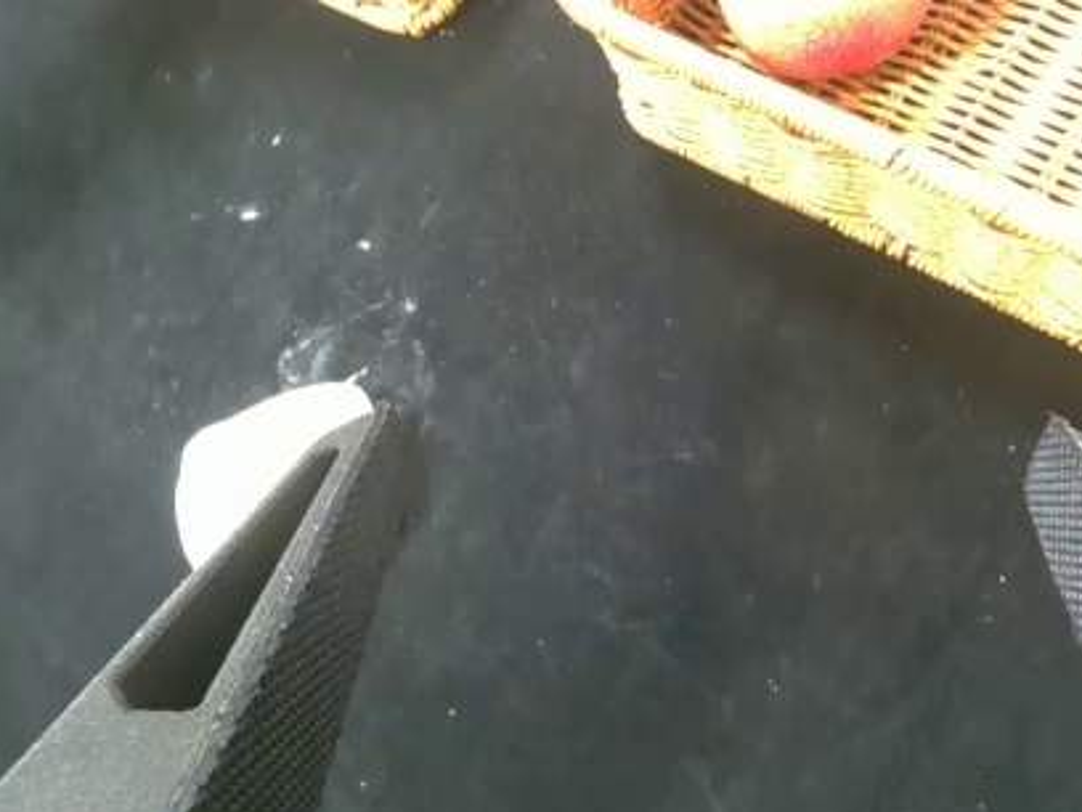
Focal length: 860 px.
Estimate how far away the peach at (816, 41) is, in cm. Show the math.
Physical size ≈ 5.2 cm
Edges: (741, 41), (908, 41)
Apparent size = 908 - 741 = 167 px
Distance = focal length * physical size / apparent size = 860 * 5.2 / 167 = 26.8 cm
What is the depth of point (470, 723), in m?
0.303
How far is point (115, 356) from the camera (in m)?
0.388
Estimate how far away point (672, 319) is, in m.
0.308
